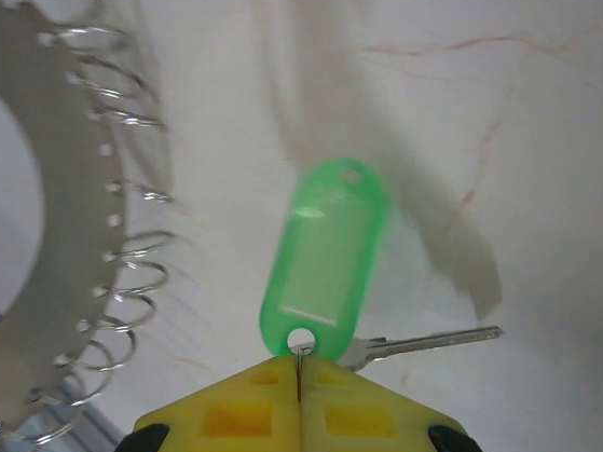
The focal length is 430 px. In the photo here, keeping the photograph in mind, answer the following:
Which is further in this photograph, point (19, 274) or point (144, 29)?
point (19, 274)

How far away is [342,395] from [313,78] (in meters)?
0.080

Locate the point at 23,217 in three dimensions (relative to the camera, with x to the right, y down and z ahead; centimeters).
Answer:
(-14.6, -0.5, 21.8)

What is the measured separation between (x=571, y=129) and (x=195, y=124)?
10.5 centimetres

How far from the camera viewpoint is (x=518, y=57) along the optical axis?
89 mm

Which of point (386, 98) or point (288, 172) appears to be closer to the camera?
point (386, 98)

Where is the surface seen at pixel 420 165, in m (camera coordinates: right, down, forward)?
(0.029, -0.015, 0.105)

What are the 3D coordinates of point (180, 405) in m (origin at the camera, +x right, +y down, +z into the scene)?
(-0.020, 0.030, 0.070)

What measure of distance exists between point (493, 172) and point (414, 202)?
0.065ft

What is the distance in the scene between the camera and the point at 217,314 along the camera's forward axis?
15.8cm

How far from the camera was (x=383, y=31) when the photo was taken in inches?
3.99

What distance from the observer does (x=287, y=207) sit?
12.9cm

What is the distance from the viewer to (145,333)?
0.187 metres

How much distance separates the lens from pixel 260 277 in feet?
0.466

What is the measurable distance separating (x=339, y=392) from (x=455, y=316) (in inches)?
1.93

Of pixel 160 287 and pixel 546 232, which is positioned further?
pixel 160 287

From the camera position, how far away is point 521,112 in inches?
3.58

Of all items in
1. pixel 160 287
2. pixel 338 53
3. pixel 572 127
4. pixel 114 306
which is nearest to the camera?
pixel 572 127

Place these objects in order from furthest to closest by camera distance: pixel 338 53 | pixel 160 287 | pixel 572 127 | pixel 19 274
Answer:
pixel 19 274, pixel 160 287, pixel 338 53, pixel 572 127

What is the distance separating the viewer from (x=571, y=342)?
0.319 ft

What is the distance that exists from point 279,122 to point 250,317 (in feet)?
0.226

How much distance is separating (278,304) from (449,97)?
0.201ft

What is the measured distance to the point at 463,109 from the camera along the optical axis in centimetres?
9.7
